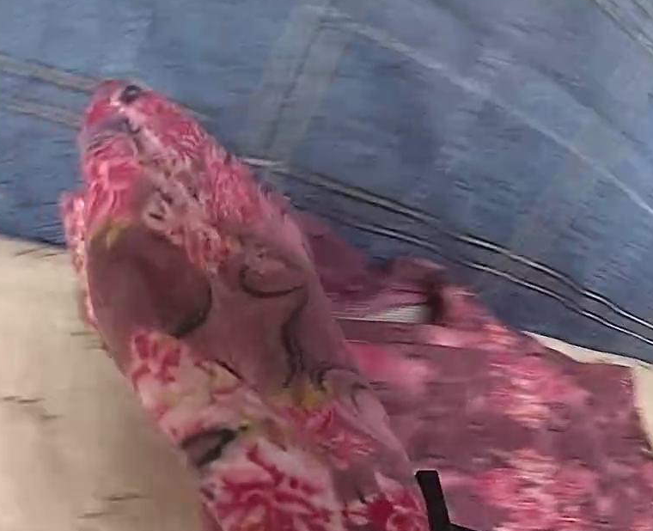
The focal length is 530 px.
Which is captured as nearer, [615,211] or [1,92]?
[1,92]

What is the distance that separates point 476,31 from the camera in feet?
0.632

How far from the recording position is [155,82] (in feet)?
0.613

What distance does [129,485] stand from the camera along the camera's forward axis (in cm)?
18.4

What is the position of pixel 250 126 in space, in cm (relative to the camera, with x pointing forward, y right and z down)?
(20.6, -3.1, -5.6)

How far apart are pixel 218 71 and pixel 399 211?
0.104 meters

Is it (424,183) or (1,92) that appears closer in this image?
(1,92)

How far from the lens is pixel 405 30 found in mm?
190

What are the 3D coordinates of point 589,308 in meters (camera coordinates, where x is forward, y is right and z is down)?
(0.297, 0.162, 0.022)

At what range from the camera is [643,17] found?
19.0 cm

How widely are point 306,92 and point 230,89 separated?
0.029 metres

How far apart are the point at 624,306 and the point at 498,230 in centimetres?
12.1

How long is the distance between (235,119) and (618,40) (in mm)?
170

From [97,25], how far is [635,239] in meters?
0.286

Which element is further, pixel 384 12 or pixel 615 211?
pixel 615 211

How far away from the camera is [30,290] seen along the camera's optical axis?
20.2cm

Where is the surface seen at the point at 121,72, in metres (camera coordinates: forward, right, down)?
(0.182, -0.079, -0.076)

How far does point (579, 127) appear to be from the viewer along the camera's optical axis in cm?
22.3

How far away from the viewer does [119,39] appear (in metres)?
0.174

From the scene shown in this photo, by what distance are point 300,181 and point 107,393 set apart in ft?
0.391

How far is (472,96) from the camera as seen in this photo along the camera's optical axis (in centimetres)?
21.0
